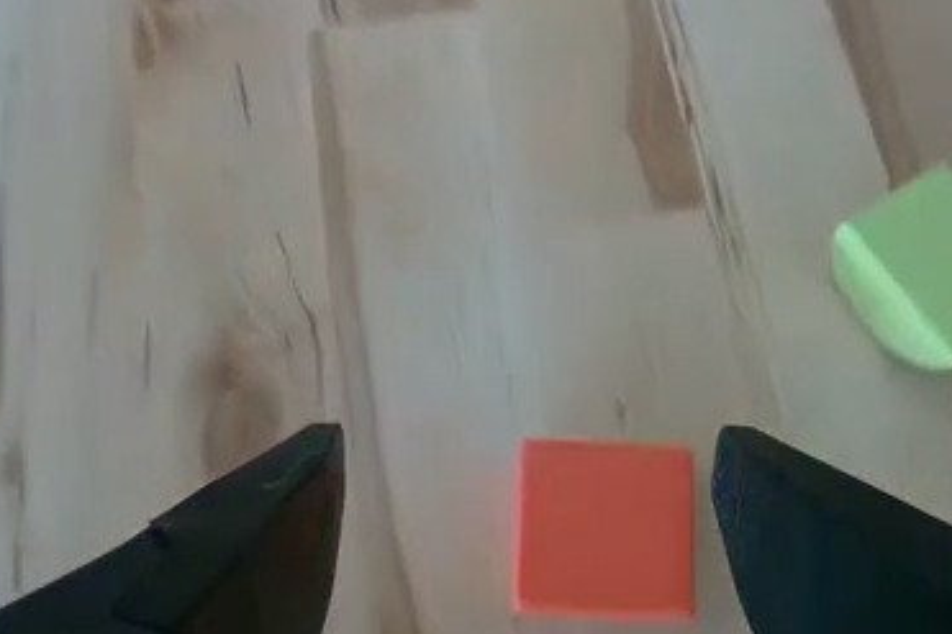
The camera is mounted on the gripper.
Prompt: Is a leftward move in the image the correct choice for getting from the yellow-green block at (940, 278) to the orange block at (604, 522)?
Response: yes

Prompt: Tapping the yellow-green block at (940, 278) on its left edge sends it which way, toward the centre or away from the centre of the image?
Response: away from the centre

